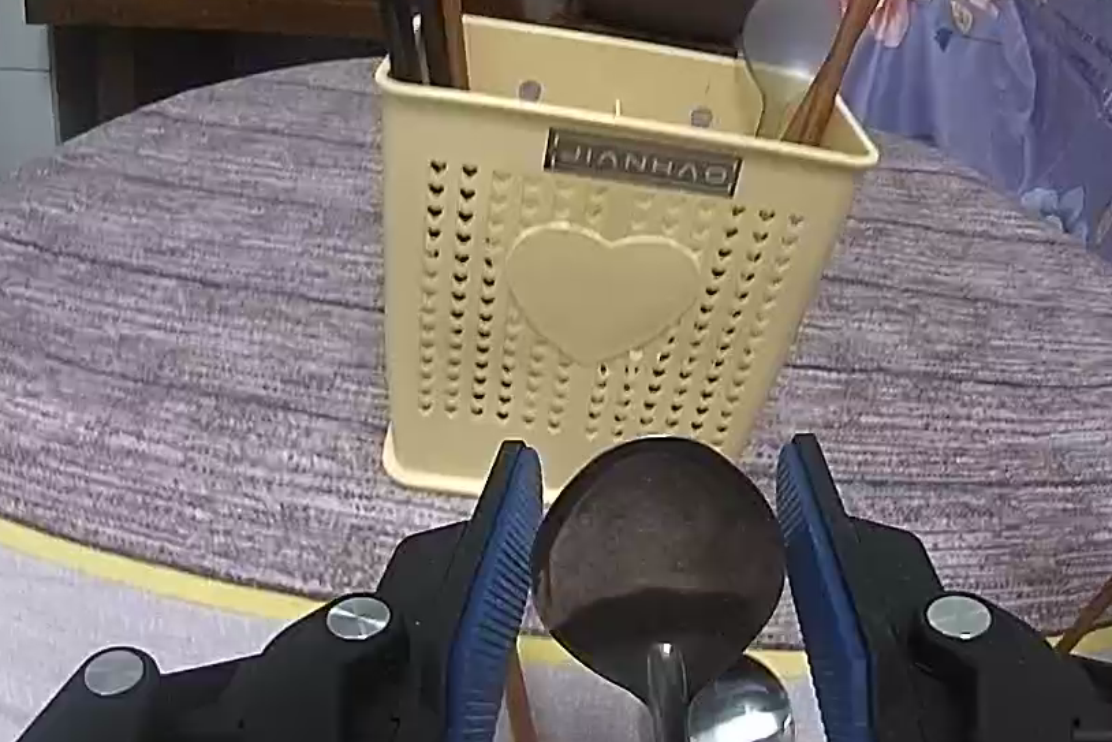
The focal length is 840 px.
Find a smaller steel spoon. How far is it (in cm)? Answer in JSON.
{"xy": [742, 722], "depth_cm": 21.2}
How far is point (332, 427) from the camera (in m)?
0.301
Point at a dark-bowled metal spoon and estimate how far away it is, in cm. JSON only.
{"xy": [659, 566], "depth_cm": 11.0}
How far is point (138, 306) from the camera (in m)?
0.329
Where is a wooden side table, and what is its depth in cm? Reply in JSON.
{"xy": [167, 0], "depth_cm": 72.3}
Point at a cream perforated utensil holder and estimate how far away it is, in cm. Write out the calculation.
Position in the image: (624, 272)
Opposite edges: (384, 259), (831, 247)
Span in the image = √((831 − 384)² + (259 − 247)²) = 447 px
True span ≈ 13.2 cm
Depth = focal length × true span / span in the image = 840 × 13.2 / 447 = 24.8 cm
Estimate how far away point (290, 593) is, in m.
0.235
